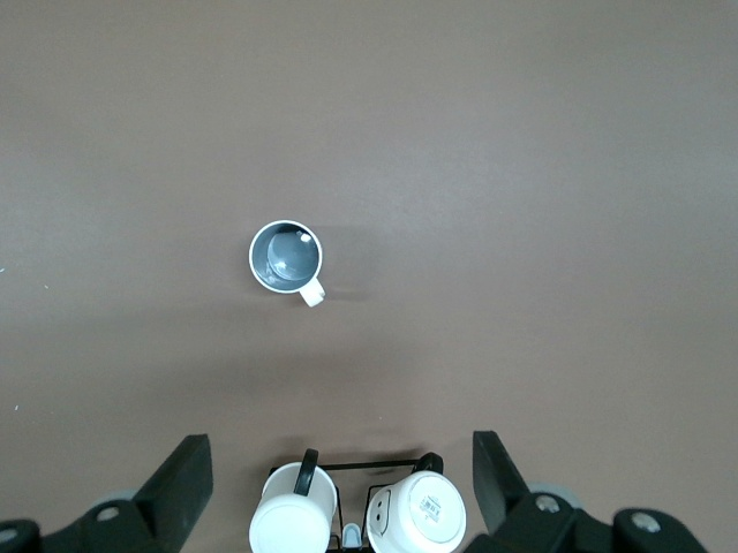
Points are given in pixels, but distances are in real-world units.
How far does the point at (298,251) sit from the point at (254,437)? Approximately 26.6 cm.
How far does the point at (257,51) sit from the point at (126,479)? Approximately 61.0 cm.
How far does the point at (435,181) sit from the point at (352,179)? Approximately 11.1 cm.
depth of the point at (126,479) Approximately 61.7 cm.
Estimate how far from the lens the point at (298,251) is. Approximately 59.7 cm.
